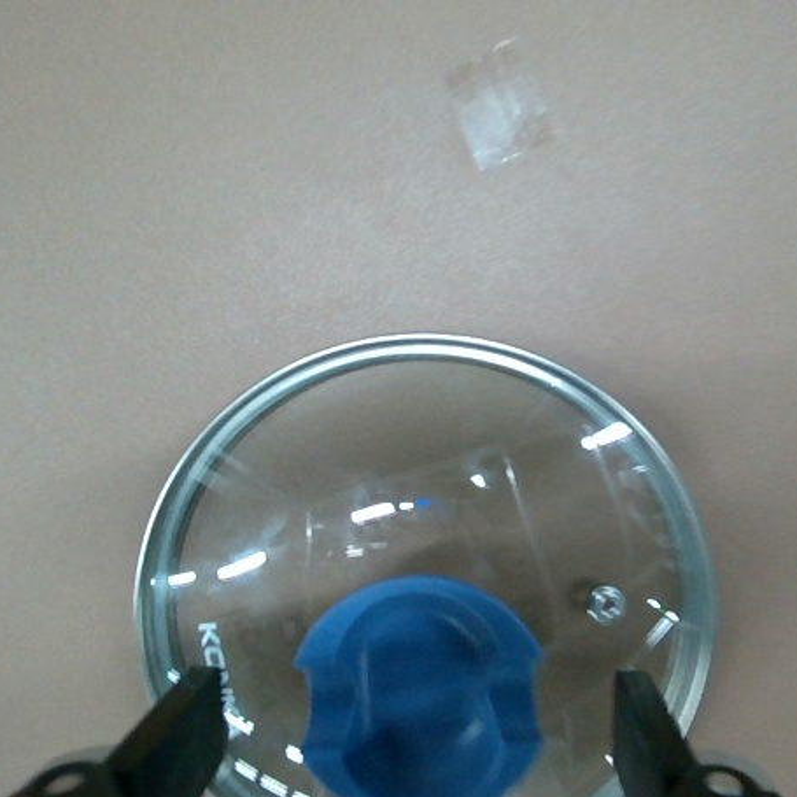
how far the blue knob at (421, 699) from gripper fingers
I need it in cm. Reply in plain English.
The separation between the fingertips and the blue knob at (421, 699) measures 0.4 centimetres.
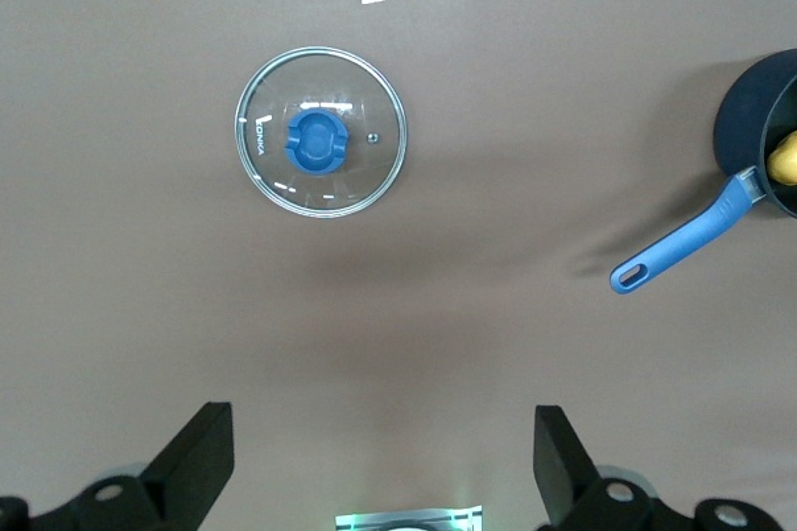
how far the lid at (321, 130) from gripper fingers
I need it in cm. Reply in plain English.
The separation between the fingertips and the lid at (321, 130) measures 35.1 centimetres.
